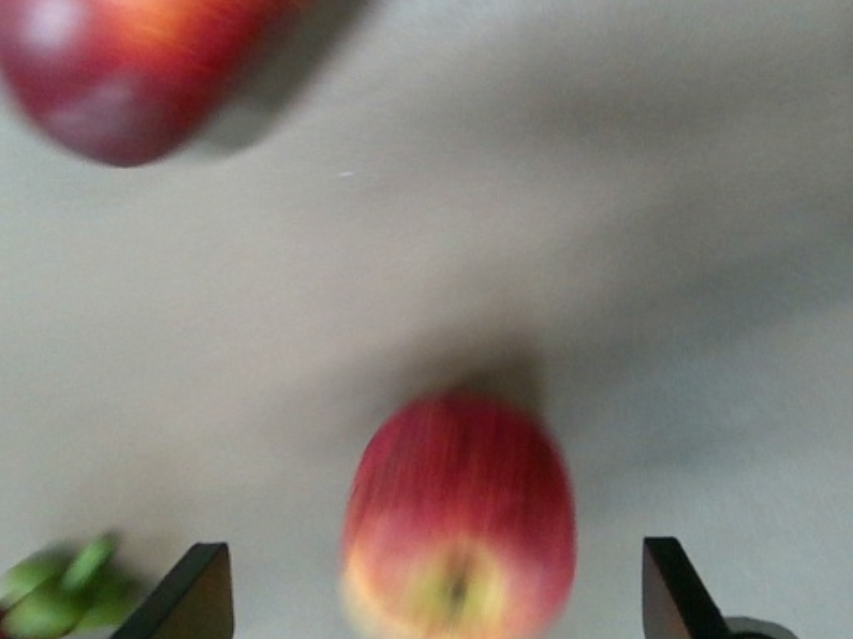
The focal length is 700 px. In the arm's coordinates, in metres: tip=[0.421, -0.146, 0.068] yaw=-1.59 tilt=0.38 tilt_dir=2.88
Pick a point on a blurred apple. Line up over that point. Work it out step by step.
Blurred apple: at (460, 532)
Going straight down, the gripper lands at: (454, 487)
Error right in the image ≈ 0.002 m
Error up in the image ≈ -0.007 m
Image right, in the arm's axes = (cos(yaw), sin(yaw)) = (cos(-1.59), sin(-1.59)) = (-0.019, -1.000)
Image up, in the arm's axes = (-sin(yaw), cos(yaw)) = (1.000, -0.019)
Move = error right * image right + error up * image up = 0.002 * (-0.019, -1.000) + (-0.007) * (1.000, -0.019) = (-0.007, -0.002) m
Goal = tip + move = (0.421, -0.146) + (-0.007, -0.002) = (0.414, -0.148) m
Distance to move = sqrt((-0.007)^2 + (-0.002)^2) = 0.007 m
Lined up before moving (within 0.02 m)? 0.007 < 0.02, so yes
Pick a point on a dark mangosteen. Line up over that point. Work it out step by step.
Dark mangosteen: at (31, 620)
Going straight down, the gripper lands at: (454, 487)
Error right in the image ≈ -0.159 m
Error up in the image ≈ -0.083 m
Image right, in the arm's axes = (cos(yaw), sin(yaw)) = (cos(-1.59), sin(-1.59)) = (-0.019, -1.000)
Image up, in the arm's axes = (-sin(yaw), cos(yaw)) = (1.000, -0.019)
Move = error right * image right + error up * image up = -0.159 * (-0.019, -1.000) + (-0.083) * (1.000, -0.019) = (-0.080, 0.161) m
Goal = tip + move = (0.421, -0.146) + (-0.080, 0.161) = (0.341, 0.015) m
Distance to move = sqrt((-0.080)^2 + 0.161^2) = 0.180 m
Lined up before moving (within 0.02 m)? 0.180 >= 0.02, so no
